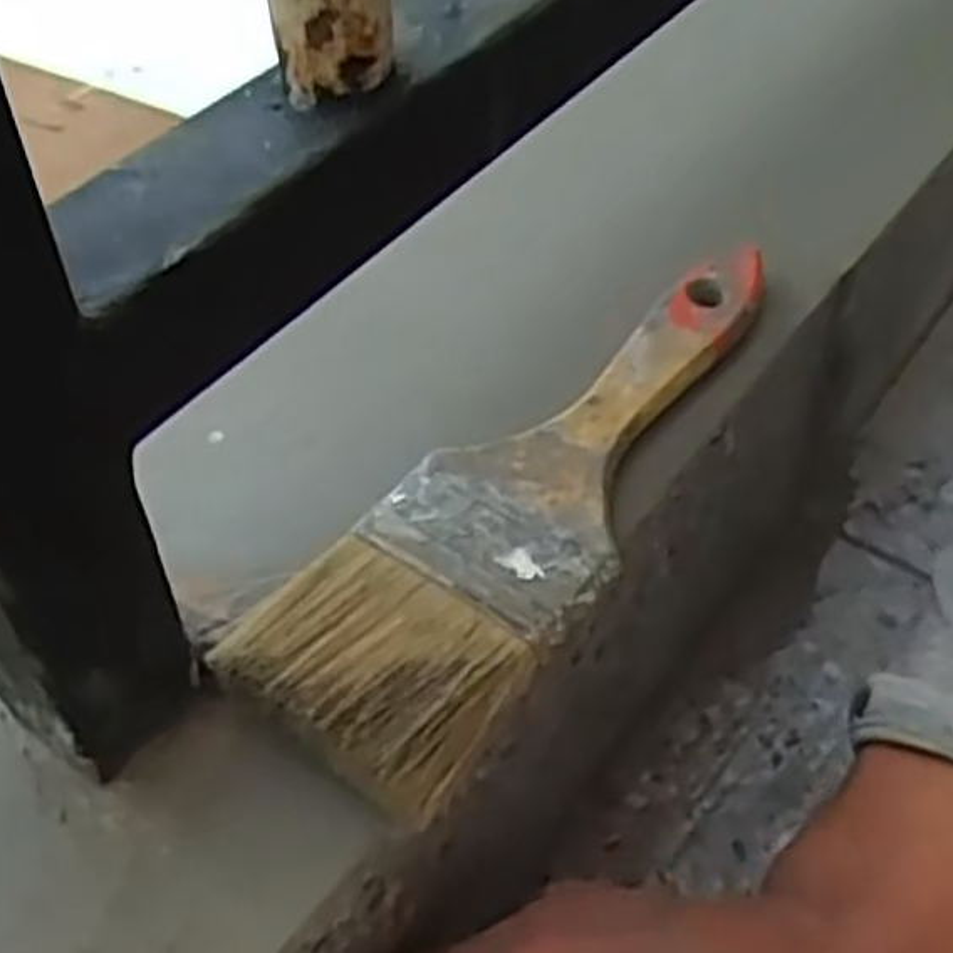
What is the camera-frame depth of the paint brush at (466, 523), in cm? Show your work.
Edge pixels: (750, 247), (331, 768)
True span across the view ~ 18.3 cm
Span in the image = sqrt((750 - 331)**2 + (768 - 247)**2) = 669 px
Focal length ~ 1220 px
Distance = focal length * true span / span in the image = 1220 * 18.3 / 669 = 33.4 cm
